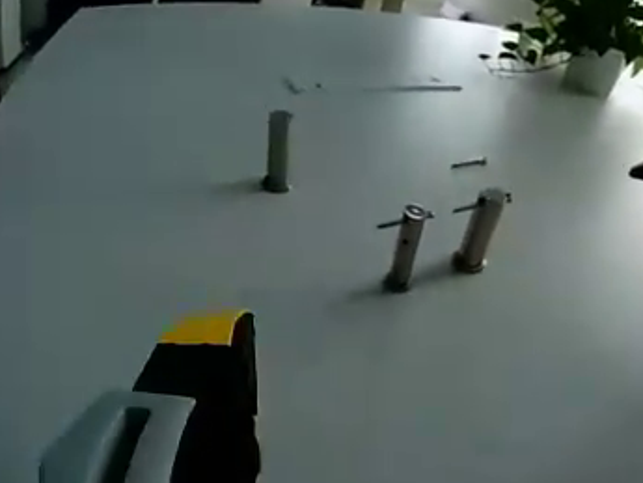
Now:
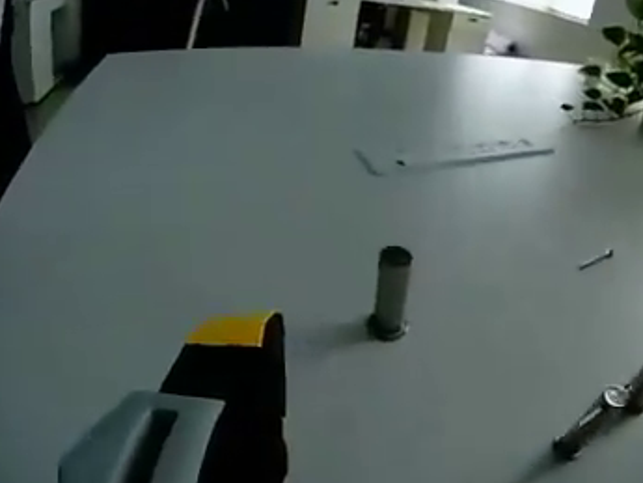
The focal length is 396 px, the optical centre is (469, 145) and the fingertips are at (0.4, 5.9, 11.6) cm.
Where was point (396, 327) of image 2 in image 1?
[281, 182]
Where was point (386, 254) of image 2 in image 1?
[275, 115]
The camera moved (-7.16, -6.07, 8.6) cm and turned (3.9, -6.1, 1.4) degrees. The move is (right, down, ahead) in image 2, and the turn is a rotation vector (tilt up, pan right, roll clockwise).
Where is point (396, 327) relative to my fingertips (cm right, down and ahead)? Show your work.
Match in image 1: (281, 182)
Lens distortion: too large to triangulate
Estimated depth ≈ 22.8 cm
Right of the camera ≈ -4.7 cm
Down from the camera ≈ 11.5 cm
Offset = (right, down, depth) - fingertips = (-4.7, 11.5, 22.8) - (0.4, 5.9, 11.6) = (-5.1, 5.6, 11.2) cm
Between the fingers? no
